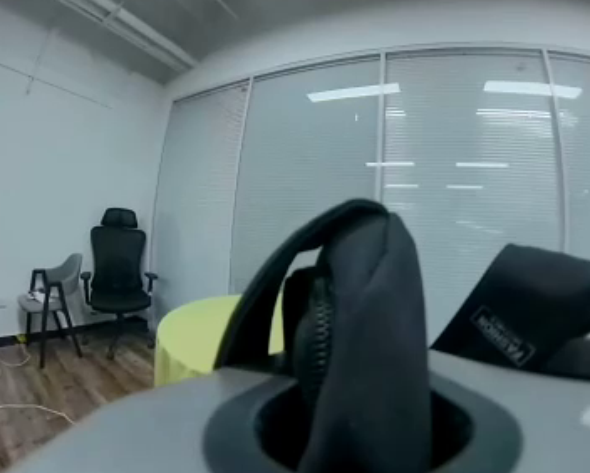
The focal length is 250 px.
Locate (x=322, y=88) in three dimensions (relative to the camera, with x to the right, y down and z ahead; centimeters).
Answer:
(17.3, -109.2, 167.4)

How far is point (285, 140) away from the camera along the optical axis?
1.794m

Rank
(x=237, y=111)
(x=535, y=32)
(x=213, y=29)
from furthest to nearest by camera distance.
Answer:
(x=213, y=29), (x=237, y=111), (x=535, y=32)

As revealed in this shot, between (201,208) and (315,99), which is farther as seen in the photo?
(201,208)

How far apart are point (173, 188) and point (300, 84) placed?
1535 mm

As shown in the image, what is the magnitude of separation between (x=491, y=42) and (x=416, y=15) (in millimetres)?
600

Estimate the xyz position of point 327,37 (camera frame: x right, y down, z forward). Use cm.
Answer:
(20.2, -158.0, 166.2)

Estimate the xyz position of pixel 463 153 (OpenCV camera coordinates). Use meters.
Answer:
(0.978, -0.486, 1.223)

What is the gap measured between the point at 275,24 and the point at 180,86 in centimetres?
125.9

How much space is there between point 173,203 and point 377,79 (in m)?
2.083

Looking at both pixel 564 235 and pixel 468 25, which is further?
pixel 468 25

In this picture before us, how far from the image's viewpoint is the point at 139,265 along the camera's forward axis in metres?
2.462

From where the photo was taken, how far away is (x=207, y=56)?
2.328m

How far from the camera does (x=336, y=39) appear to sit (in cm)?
162.5

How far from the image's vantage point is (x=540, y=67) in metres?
0.942

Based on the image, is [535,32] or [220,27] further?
[220,27]

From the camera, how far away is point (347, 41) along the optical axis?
1.577 metres

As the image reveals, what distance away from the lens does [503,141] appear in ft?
3.622

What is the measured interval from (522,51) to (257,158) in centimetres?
208.0

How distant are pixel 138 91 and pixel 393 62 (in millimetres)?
2612

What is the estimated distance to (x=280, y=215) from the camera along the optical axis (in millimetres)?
1783

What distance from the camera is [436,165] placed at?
129.9cm

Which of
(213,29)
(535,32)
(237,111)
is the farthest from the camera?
(213,29)
